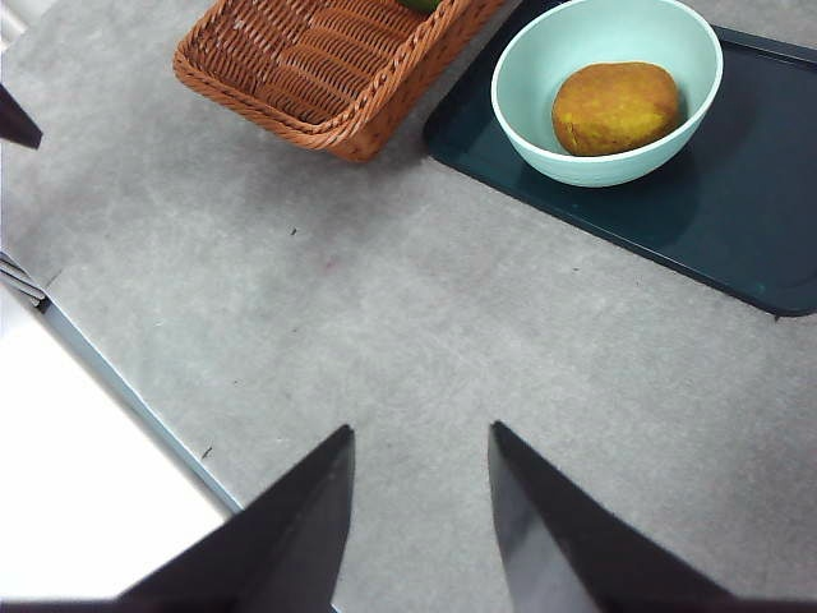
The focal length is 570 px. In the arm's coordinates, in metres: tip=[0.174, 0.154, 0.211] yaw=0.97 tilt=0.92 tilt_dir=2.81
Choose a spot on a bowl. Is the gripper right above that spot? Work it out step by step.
Bowl: pixel (582, 32)
Where the gripper would land: (545, 546)
Offset right in the picture ≈ 0.058 m
Offset up in the picture ≈ 0.289 m
Picture right, in the arm's axes = (cos(yaw), sin(yaw)) = (cos(0.97), sin(0.97)) = (0.565, 0.825)
Picture up, in the arm's axes = (-sin(yaw), cos(yaw)) = (-0.825, 0.565)
Move = offset right × picture right + offset up × picture up = 0.058 × (0.565, 0.825) + 0.289 × (-0.825, 0.565) = (-0.206, 0.211) m
Target = tip + move = (0.174, 0.154) + (-0.206, 0.211) = (-0.032, 0.365) m
Length of the move = √((-0.206)² + 0.211²) = 0.295 m
Lined up (within 0.02 m)? 0.295 ≥ 0.02, so no
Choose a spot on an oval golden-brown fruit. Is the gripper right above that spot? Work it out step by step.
Oval golden-brown fruit: pixel (610, 107)
Where the gripper would land: (545, 546)
Offset right in the picture ≈ 0.064 m
Offset up in the picture ≈ 0.217 m
Picture right, in the arm's axes = (cos(yaw), sin(yaw)) = (cos(0.97), sin(0.97)) = (0.565, 0.825)
Picture up, in the arm's axes = (-sin(yaw), cos(yaw)) = (-0.825, 0.565)
Move = offset right × picture right + offset up × picture up = 0.064 × (0.565, 0.825) + 0.217 × (-0.825, 0.565) = (-0.143, 0.175) m
Target = tip + move = (0.174, 0.154) + (-0.143, 0.175) = (0.031, 0.329) m
Length of the move = √((-0.143)² + 0.175²) = 0.226 m
Lined up (within 0.02 m)? 0.226 ≥ 0.02, so no
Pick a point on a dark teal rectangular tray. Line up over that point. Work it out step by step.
Dark teal rectangular tray: pixel (724, 216)
Where the gripper would land: (545, 546)
Offset right in the picture ≈ 0.115 m
Offset up in the picture ≈ 0.166 m
Picture right, in the arm's axes = (cos(yaw), sin(yaw)) = (cos(0.97), sin(0.97)) = (0.565, 0.825)
Picture up, in the arm's axes = (-sin(yaw), cos(yaw)) = (-0.825, 0.565)
Move = offset right × picture right + offset up × picture up = 0.115 × (0.565, 0.825) + 0.166 × (-0.825, 0.565) = (-0.072, 0.189) m
Target = tip + move = (0.174, 0.154) + (-0.072, 0.189) = (0.102, 0.343) m
Length of the move = √((-0.072)² + 0.189²) = 0.202 m
Already lined up (within 0.02 m)? 0.202 ≥ 0.02, so no
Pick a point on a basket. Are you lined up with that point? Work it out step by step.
Basket: pixel (327, 73)
Where the gripper would land: (545, 546)
Offset right in the picture ≈ -0.132 m
Offset up in the picture ≈ 0.347 m
Picture right, in the arm's axes = (cos(yaw), sin(yaw)) = (cos(0.97), sin(0.97)) = (0.565, 0.825)
Picture up, in the arm's axes = (-sin(yaw), cos(yaw)) = (-0.825, 0.565)
Move = offset right × picture right + offset up × picture up = -0.132 × (0.565, 0.825) + 0.347 × (-0.825, 0.565) = (-0.361, 0.087) m
Target = tip + move = (0.174, 0.154) + (-0.361, 0.087) = (-0.187, 0.241) m
Length of the move = √((-0.361)² + 0.087²) = 0.371 m
Lined up (within 0.02 m)? 0.371 ≥ 0.02, so no
